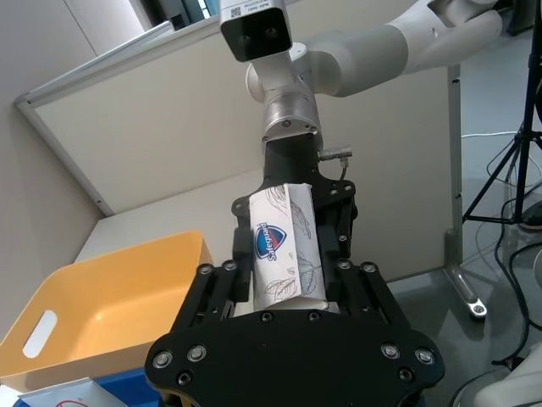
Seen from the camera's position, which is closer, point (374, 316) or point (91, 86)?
point (374, 316)

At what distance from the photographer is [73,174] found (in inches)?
37.03

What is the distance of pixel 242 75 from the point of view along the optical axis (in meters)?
0.823

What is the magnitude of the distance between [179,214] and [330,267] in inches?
31.12

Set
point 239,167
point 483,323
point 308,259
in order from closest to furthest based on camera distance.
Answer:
point 308,259
point 239,167
point 483,323

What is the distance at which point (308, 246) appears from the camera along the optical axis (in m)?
0.161

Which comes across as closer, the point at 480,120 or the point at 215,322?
the point at 215,322

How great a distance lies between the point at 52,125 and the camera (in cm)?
85.1

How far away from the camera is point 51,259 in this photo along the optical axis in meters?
0.793

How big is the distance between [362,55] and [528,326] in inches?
47.97

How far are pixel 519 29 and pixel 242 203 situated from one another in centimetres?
374.0

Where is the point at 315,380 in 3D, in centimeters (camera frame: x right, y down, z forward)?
(1.2, 4.8, 9.0)

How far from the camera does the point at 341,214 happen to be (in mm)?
220

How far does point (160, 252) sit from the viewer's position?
0.587 metres

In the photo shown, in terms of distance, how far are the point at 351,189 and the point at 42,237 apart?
0.822 m

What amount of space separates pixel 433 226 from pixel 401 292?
1.194 feet

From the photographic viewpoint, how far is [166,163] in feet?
3.071

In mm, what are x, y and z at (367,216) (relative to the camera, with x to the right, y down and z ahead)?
(326, 41, 1116)

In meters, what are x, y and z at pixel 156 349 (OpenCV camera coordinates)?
(-0.035, 0.044, 0.101)

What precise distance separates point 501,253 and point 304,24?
1243 mm

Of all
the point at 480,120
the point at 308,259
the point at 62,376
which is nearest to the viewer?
the point at 308,259

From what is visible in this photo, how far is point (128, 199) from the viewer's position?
3.254 ft
